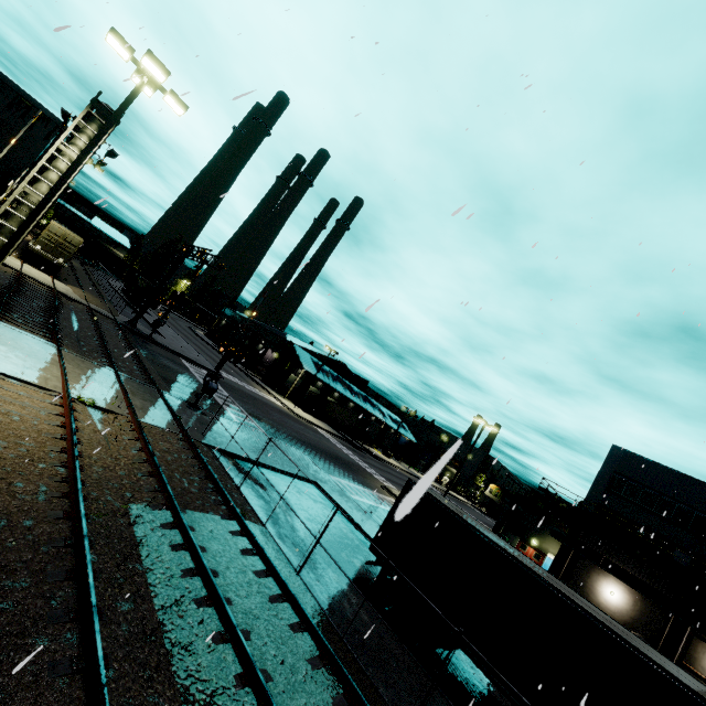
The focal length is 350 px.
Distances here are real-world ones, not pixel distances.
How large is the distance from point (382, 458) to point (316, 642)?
172 ft

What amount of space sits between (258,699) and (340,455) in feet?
103

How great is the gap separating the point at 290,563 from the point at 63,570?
232 inches

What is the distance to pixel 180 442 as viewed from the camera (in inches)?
526

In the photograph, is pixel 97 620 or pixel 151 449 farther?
pixel 151 449

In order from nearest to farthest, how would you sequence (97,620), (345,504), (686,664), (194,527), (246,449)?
1. (97,620)
2. (194,527)
3. (246,449)
4. (345,504)
5. (686,664)

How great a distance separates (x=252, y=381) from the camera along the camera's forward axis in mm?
51750

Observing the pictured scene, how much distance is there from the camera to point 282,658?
6.62 meters

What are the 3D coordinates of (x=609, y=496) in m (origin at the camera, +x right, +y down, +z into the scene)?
(23.39, 13.13, 32.19)

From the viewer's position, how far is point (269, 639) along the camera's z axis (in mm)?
6852

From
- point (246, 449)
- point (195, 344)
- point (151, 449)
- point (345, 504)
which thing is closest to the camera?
point (151, 449)

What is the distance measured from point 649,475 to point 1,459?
42116 millimetres

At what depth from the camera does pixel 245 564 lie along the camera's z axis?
28.3 feet

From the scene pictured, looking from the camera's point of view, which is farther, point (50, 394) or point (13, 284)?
point (13, 284)

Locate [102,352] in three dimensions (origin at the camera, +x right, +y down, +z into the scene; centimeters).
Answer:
(-1316, -3, 1852)

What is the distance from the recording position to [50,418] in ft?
31.4

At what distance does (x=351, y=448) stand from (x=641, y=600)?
3112 cm

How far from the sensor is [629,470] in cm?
3228

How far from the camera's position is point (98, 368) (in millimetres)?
15539

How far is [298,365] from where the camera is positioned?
194 ft

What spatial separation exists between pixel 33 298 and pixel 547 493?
41647 millimetres

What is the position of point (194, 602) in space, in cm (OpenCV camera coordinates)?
(-295, 466, 658)

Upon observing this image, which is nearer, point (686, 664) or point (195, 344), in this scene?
point (686, 664)
